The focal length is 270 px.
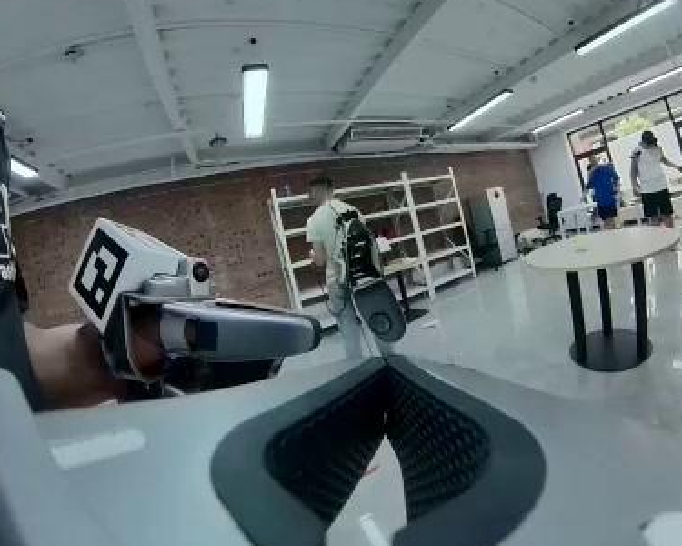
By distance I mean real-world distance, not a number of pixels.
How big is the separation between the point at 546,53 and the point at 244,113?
3631 millimetres

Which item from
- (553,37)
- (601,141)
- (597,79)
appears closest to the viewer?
(553,37)

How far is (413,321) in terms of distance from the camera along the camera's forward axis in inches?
135.75

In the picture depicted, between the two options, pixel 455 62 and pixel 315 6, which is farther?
pixel 455 62

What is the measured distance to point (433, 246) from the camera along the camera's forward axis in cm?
504.6

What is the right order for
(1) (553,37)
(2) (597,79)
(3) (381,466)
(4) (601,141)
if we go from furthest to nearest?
(4) (601,141) > (2) (597,79) > (1) (553,37) > (3) (381,466)

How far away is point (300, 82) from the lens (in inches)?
100.88

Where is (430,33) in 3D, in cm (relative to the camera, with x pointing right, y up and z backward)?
(79.0, 230.8, -194.2)

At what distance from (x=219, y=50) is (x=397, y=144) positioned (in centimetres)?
325.8

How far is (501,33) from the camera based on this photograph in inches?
74.24

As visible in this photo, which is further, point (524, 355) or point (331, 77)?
point (331, 77)

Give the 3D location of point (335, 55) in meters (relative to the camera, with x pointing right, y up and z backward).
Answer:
(-0.129, 2.087, -2.174)

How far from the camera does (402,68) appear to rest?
252.8 centimetres

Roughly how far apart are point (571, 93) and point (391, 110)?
3.521m

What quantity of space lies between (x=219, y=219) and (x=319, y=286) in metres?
1.784

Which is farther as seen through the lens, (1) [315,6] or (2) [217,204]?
(2) [217,204]

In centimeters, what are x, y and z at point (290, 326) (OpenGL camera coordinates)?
(-3.4, -3.5, -18.4)

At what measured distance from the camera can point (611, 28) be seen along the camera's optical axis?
114.4 cm

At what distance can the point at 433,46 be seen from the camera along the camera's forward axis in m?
2.141

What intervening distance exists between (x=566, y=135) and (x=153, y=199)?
25.943 feet

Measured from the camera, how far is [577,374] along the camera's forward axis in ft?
4.508

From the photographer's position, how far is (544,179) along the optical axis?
5064 mm

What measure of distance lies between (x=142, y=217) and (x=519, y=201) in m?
7.559
